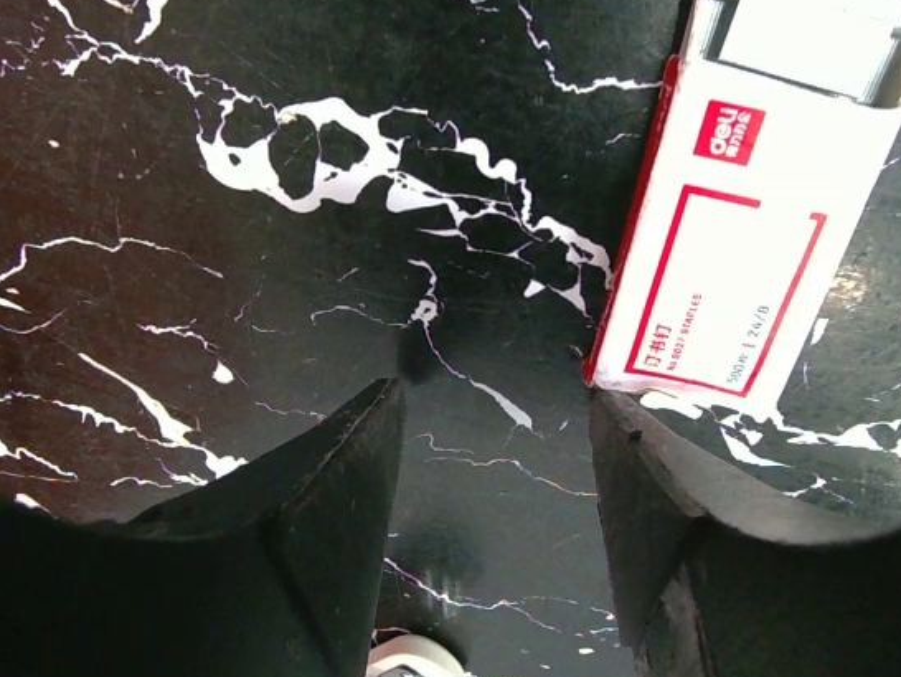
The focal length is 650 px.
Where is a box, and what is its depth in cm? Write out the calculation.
Location: (784, 91)
Edges: (657, 111), (880, 171)
Size in the image = √((880 - 657)² + (171 - 111)²) = 231 px
Physical size ≈ 4.0 cm
Depth = focal length × physical size / size in the image = 650 × 4.0 / 231 = 11.3 cm
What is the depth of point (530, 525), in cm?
17.4
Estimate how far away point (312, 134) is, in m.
0.133
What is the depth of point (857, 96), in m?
0.107
